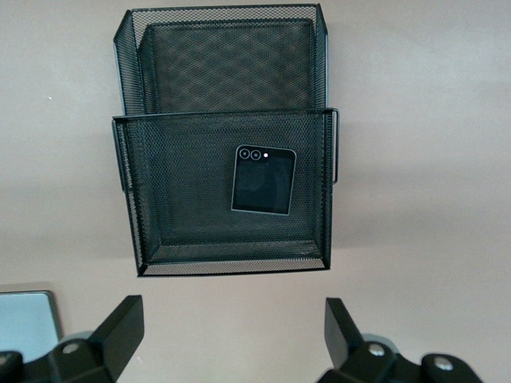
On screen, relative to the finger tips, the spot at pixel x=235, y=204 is higher.
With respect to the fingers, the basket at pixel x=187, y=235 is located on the left.
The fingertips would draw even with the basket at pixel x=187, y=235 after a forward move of 373 mm.
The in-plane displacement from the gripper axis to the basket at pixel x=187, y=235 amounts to 109 mm left and 59 mm down.
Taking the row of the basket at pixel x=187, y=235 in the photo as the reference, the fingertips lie below it.
